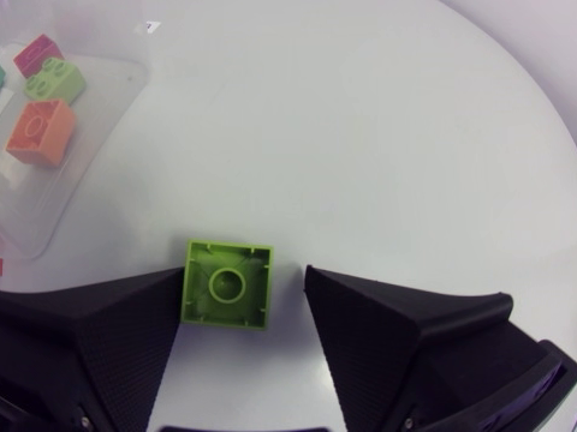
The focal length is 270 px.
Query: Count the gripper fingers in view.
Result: There are two gripper fingers in view.
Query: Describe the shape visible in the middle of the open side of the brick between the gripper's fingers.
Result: There is a round, hollow tube in the middle.
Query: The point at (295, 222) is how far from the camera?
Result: 0.128 m.
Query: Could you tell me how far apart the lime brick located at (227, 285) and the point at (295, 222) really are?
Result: 0.044 m.
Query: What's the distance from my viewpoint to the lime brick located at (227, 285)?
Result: 0.102 m.
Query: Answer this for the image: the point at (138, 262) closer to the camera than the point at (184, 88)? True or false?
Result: True.
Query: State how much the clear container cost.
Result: Can't tell from the photo.
